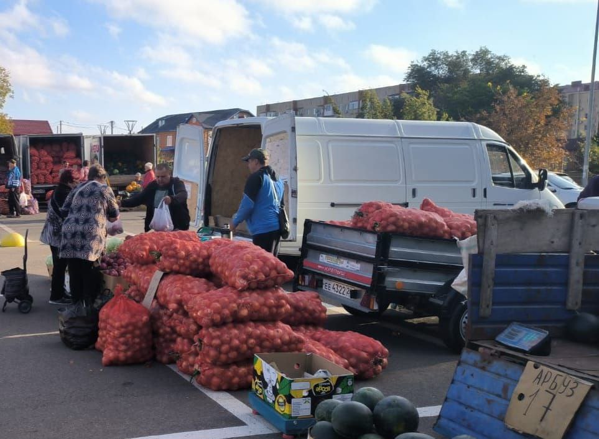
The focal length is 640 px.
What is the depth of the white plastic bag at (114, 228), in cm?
851.6
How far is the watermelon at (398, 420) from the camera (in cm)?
378.5
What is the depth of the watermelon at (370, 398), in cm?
405.9
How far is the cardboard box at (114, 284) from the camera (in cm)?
746.9
